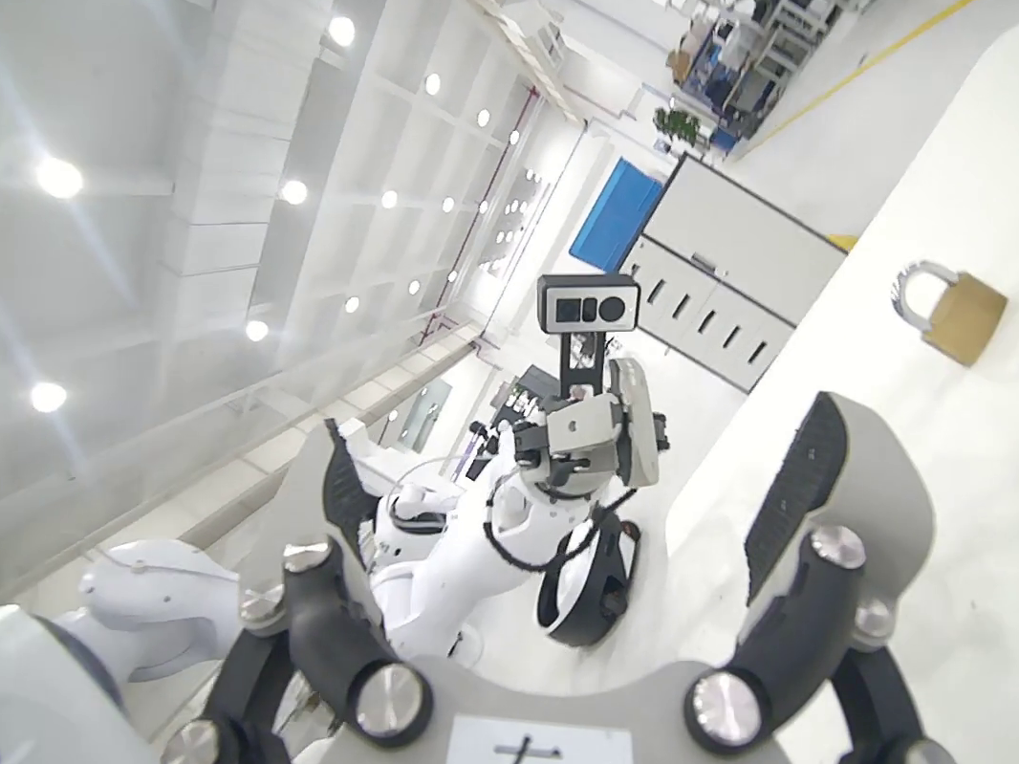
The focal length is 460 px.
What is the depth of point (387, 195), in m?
4.785
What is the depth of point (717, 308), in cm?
207.2
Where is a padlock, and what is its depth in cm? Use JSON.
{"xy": [961, 326], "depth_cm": 25.4}
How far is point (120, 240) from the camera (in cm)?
280.4
